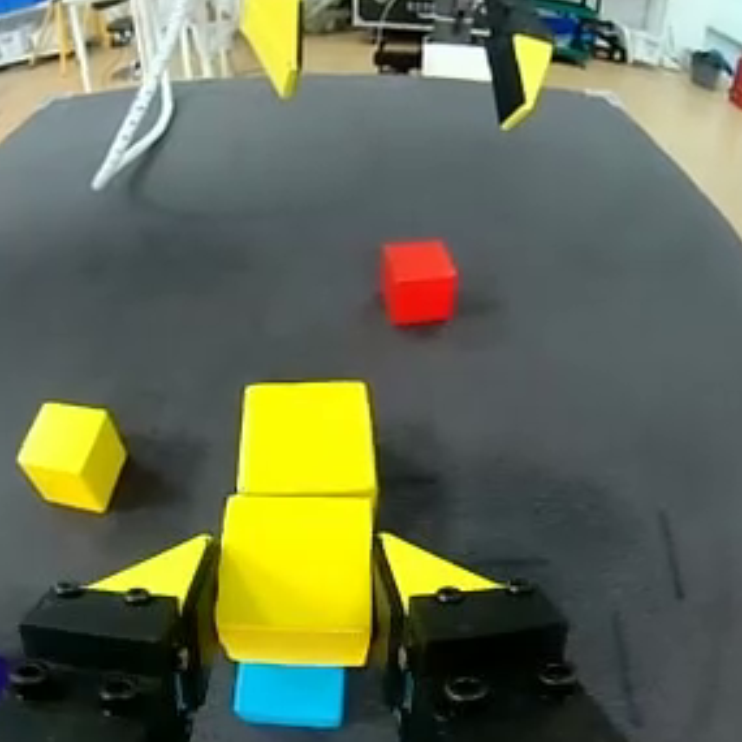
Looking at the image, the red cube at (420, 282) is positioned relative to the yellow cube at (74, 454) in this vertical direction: up.
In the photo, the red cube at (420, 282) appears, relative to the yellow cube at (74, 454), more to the right.
